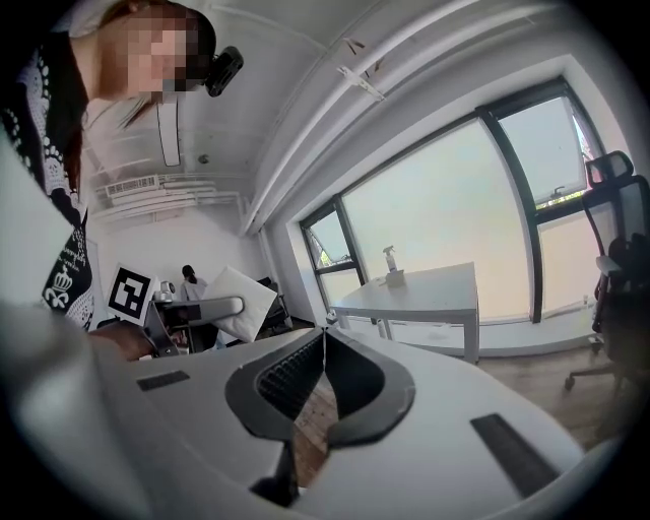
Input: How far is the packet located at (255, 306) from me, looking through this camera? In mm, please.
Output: Maybe 212 mm.
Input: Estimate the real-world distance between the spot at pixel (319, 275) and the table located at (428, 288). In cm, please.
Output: They're about 190.2 cm apart.
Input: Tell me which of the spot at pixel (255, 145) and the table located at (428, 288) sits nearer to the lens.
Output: The table located at (428, 288), I think.
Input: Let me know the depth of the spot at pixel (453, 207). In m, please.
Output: Somewhere near 1.019 m.
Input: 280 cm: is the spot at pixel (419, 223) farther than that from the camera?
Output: no
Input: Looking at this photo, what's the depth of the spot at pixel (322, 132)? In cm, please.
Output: The depth is 99.9 cm.
